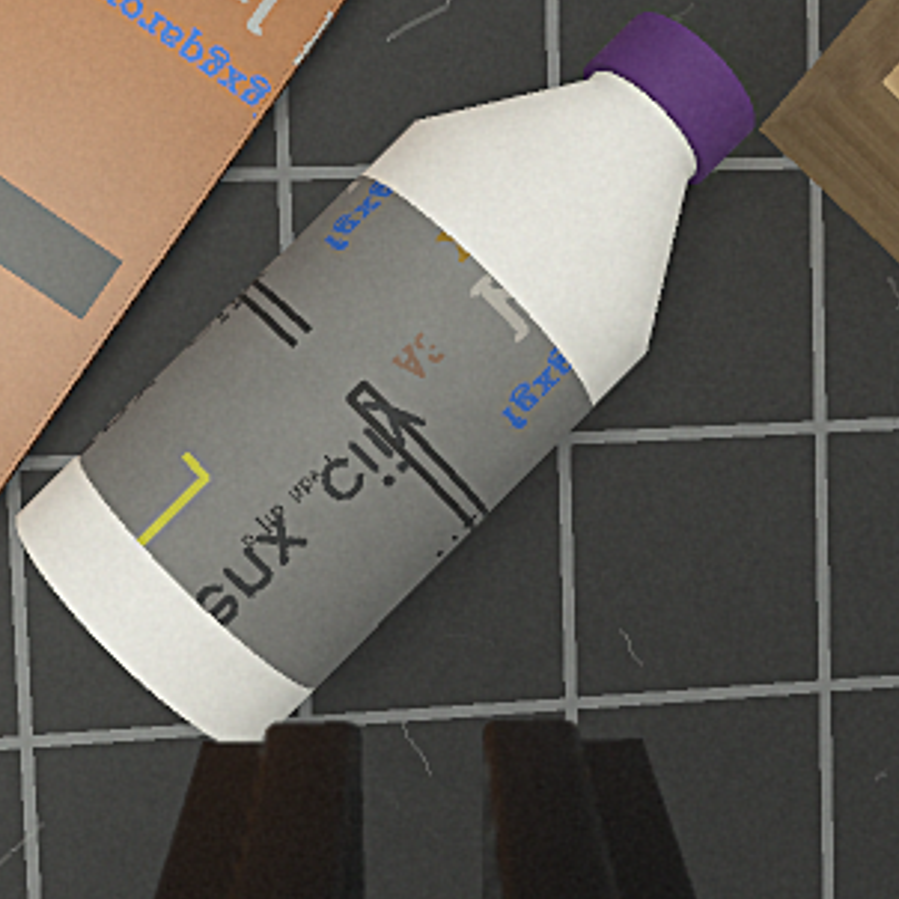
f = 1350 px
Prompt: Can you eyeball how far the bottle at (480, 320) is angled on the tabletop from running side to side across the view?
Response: 45 deg

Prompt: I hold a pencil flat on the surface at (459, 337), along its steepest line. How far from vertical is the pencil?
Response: 90 deg

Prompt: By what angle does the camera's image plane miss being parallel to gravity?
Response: 79 deg

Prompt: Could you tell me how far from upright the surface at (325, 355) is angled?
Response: 64 deg

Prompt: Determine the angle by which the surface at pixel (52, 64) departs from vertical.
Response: 90 deg

